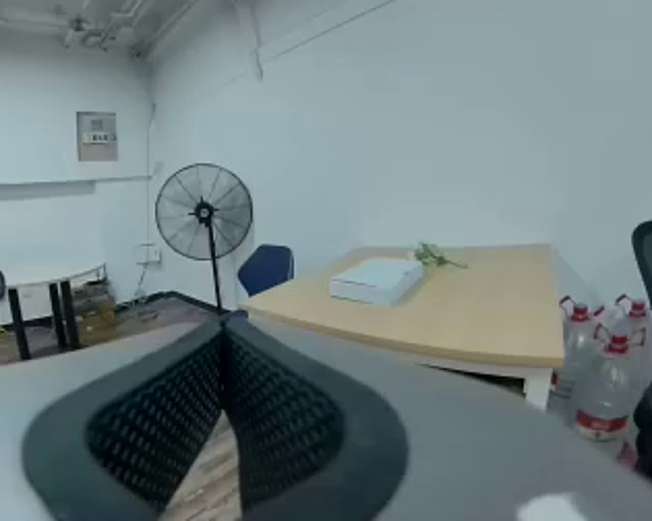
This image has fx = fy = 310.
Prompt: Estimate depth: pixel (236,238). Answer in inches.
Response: 105.0 in

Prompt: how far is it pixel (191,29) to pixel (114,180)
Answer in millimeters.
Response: 1971 mm

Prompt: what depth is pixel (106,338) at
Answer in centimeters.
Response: 262.1 cm

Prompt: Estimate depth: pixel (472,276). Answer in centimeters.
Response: 139.0 cm

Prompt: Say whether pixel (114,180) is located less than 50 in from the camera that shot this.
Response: nope

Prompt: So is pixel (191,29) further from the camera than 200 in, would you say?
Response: nope

